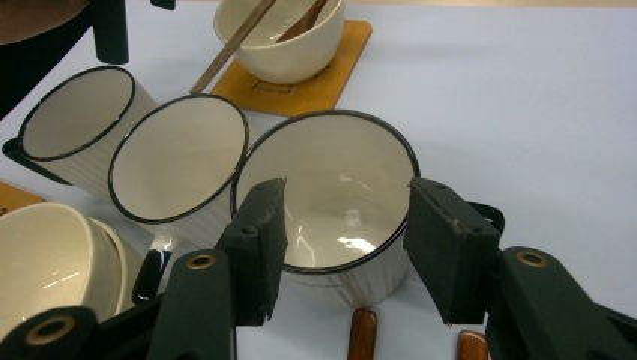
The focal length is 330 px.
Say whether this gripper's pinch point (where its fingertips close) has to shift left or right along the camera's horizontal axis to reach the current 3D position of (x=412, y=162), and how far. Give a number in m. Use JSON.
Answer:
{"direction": "right", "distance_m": 0.033}

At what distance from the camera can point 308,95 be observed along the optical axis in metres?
0.312

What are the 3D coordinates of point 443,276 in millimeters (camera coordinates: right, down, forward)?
(30, 23, 78)

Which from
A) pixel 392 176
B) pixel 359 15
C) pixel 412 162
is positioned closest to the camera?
pixel 412 162

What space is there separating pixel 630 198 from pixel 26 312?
405 millimetres

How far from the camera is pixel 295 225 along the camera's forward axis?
0.238 meters

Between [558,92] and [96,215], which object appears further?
[96,215]

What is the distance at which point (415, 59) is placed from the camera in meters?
0.311

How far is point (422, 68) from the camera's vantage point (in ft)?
0.996

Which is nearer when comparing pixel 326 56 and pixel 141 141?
pixel 141 141

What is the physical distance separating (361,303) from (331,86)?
201mm

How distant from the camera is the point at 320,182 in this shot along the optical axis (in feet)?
0.721

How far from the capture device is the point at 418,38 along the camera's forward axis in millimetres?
325

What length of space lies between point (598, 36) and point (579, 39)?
0.046ft

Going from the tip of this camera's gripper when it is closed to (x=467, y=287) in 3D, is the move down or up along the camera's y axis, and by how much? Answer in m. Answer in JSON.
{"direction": "down", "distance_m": 0.018}

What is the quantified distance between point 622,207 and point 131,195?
1.000ft

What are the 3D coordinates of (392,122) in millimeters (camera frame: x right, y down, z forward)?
(64, -50, 280)

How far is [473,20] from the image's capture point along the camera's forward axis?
1.051 feet

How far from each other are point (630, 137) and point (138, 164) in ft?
1.098

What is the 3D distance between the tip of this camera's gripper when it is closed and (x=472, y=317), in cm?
5.2

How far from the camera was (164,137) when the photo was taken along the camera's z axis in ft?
0.715

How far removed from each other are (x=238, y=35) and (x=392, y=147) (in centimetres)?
17.5

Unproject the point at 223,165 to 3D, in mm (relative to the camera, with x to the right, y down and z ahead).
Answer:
(-76, -12, 260)

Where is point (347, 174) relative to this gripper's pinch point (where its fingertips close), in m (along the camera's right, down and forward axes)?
(0.010, -0.010, 0.101)

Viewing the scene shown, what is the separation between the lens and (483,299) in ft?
0.240

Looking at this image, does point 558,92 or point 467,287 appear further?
point 558,92

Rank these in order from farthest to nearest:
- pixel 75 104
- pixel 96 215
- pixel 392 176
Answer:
pixel 96 215 > pixel 75 104 > pixel 392 176
